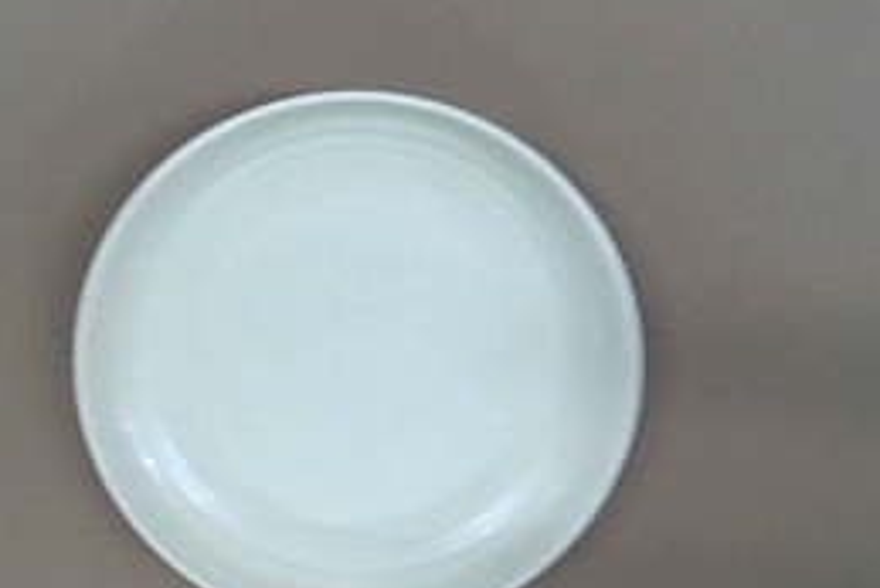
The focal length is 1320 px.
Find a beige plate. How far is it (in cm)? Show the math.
Pixel: (361, 361)
Edge pixels: (73, 363), (643, 363)
Size in the image = 643 - 73 = 570 px
Actual size ≈ 20.0 cm
Distance = focal length · actual size / size in the image = 1320 · 20.0 / 570 = 46.3 cm
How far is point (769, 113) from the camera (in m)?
0.45
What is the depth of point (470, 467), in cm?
49.3
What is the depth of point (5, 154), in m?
0.47
